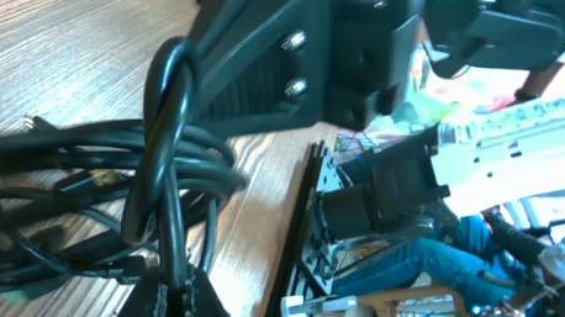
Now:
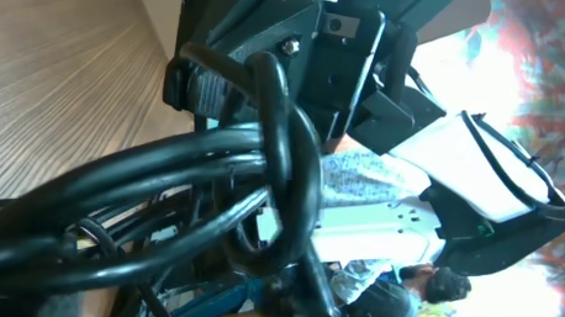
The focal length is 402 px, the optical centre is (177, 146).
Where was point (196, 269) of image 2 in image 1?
[371, 222]
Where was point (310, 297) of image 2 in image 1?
on the gripper
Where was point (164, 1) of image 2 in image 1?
out of view
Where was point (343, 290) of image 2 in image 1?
[560, 267]
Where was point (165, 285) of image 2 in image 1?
[334, 235]
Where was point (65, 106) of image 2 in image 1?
hidden
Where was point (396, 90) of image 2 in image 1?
moved
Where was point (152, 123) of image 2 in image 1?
hidden
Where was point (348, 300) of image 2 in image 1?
out of view
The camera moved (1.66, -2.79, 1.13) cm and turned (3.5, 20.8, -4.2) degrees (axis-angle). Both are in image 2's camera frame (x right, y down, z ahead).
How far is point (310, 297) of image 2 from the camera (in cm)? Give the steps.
In image 1: it moves with the camera, so can't triangulate
Depth by eye: about 7.7 cm
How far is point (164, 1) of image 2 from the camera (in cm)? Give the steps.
In image 1: out of view, so can't triangulate
Depth by eye: about 88.0 cm
